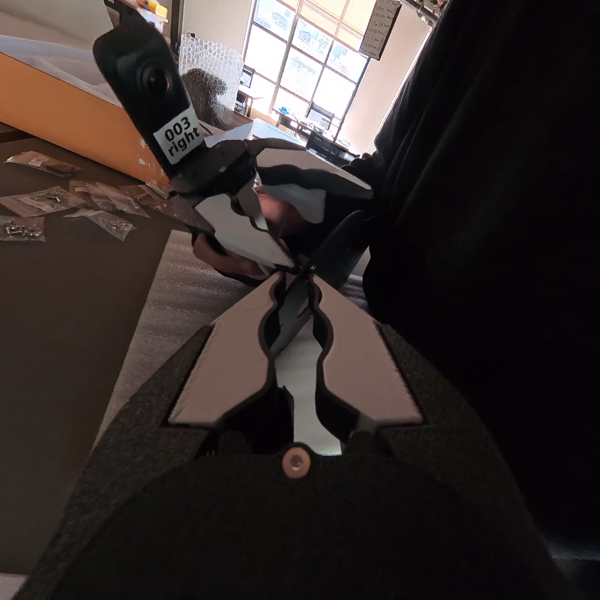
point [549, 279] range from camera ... 161 mm
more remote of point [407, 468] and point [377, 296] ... point [377, 296]
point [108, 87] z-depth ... 414 mm
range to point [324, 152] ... 2056 mm
